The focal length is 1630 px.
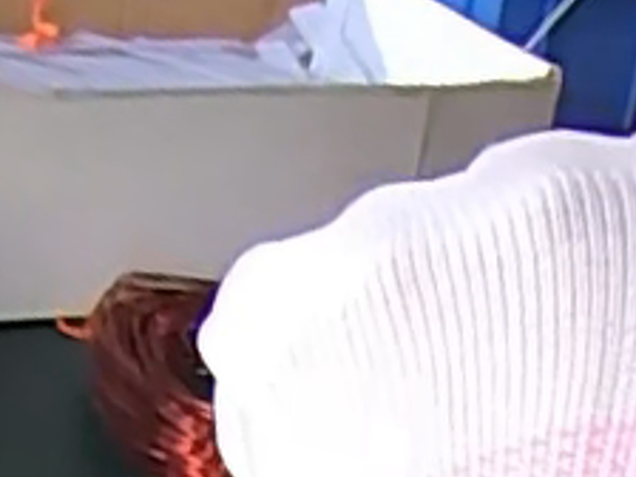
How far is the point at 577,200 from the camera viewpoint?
201 millimetres

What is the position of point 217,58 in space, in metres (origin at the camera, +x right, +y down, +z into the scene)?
(-0.041, -0.073, 0.662)

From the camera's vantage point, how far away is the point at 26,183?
0.489 m

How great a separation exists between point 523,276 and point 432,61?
0.449 m

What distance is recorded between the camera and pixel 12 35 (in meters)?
0.648

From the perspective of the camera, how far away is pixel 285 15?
70.4 cm

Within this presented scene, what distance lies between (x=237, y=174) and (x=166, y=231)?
2.8cm

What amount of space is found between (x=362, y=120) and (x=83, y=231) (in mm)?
96

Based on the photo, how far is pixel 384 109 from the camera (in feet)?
1.744

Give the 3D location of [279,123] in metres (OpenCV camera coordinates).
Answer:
(-0.012, -0.036, 0.512)

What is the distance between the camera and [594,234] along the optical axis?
0.198 metres

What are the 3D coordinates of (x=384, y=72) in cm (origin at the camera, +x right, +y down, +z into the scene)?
(2.7, -6.7, 67.0)

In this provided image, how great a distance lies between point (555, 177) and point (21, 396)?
314mm

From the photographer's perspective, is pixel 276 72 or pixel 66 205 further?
pixel 276 72

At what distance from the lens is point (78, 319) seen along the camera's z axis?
0.511 metres

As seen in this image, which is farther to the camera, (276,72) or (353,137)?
(276,72)

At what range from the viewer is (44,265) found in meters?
0.500

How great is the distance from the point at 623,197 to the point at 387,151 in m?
0.337

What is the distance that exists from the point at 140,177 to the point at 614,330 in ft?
1.051

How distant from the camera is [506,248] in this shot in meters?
0.200
